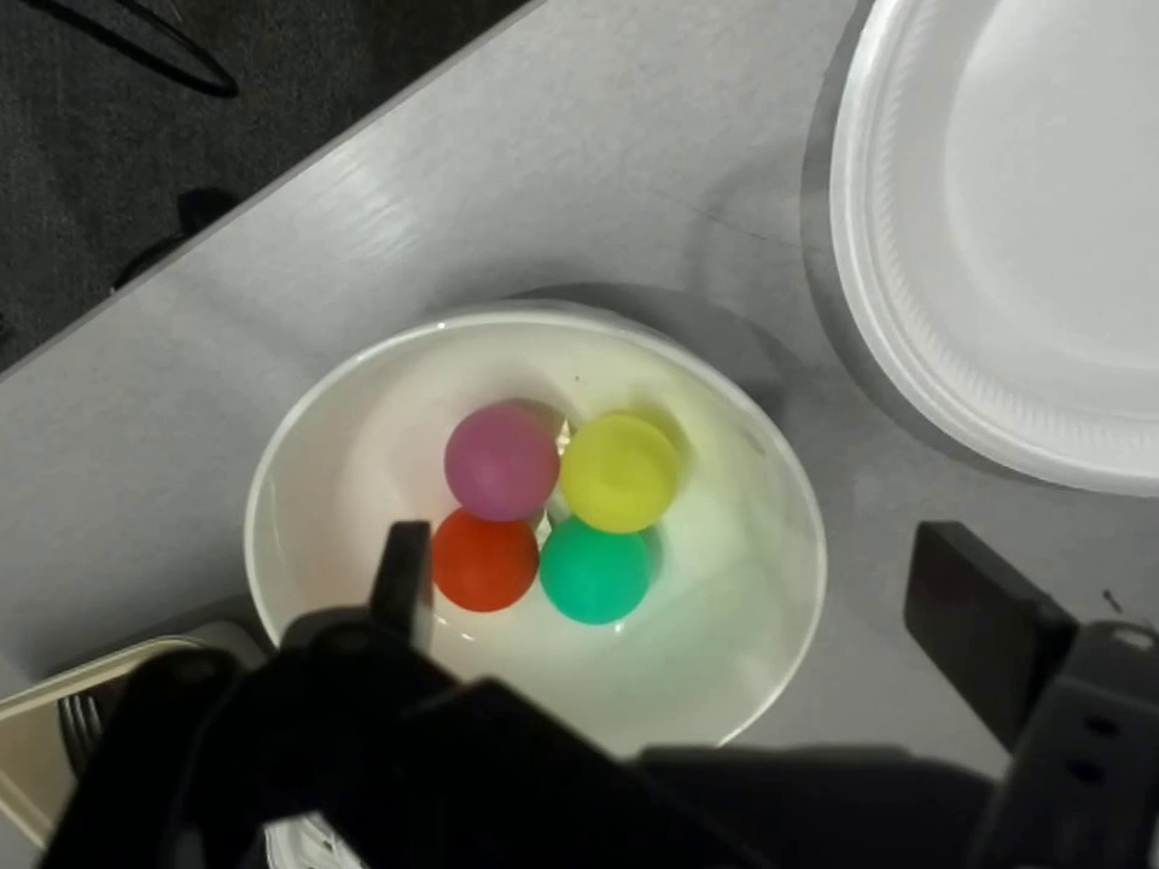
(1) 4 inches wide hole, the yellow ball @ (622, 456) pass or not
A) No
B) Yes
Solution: B
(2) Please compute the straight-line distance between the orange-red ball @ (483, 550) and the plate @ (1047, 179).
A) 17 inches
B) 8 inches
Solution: B
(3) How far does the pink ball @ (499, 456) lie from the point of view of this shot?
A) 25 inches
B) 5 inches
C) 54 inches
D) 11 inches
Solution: D
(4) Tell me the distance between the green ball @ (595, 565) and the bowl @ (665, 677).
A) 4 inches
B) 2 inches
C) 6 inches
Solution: B
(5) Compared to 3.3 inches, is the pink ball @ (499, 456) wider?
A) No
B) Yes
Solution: A
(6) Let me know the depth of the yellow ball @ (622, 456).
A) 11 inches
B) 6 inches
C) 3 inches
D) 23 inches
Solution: A
